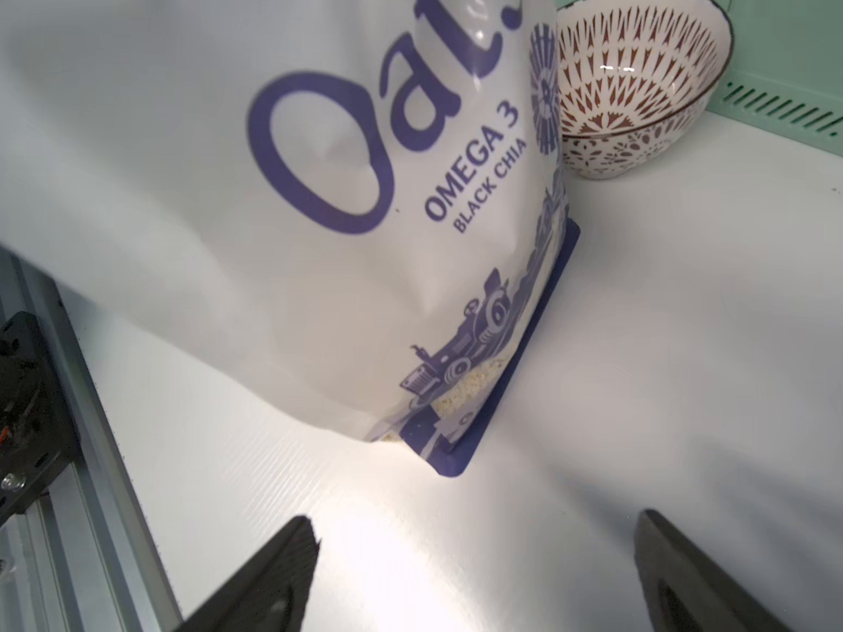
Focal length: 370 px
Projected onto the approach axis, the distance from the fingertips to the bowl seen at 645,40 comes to 8.3 inches.
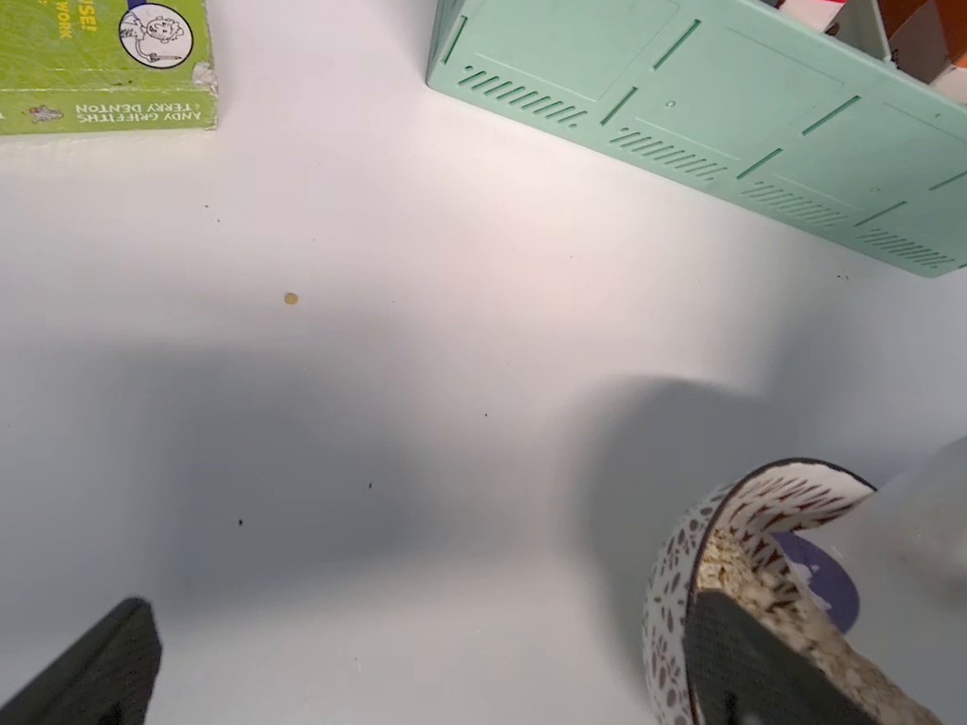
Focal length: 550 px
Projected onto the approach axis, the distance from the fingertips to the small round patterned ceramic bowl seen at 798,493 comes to 2.9 inches.
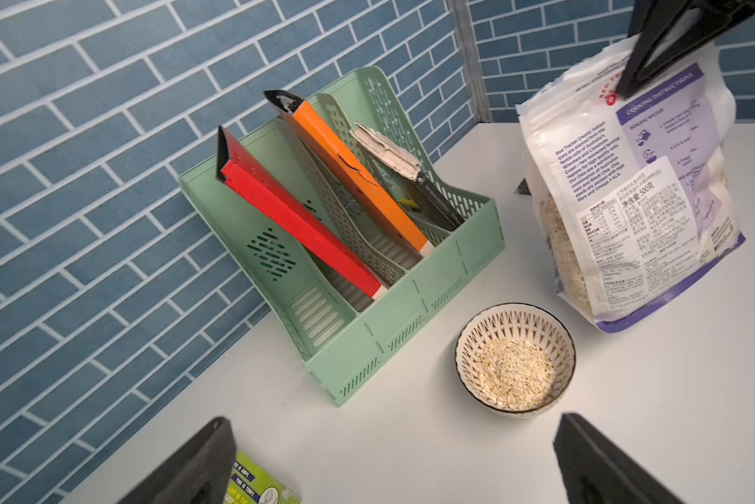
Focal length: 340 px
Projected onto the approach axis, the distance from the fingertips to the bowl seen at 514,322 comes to 8.7 inches.
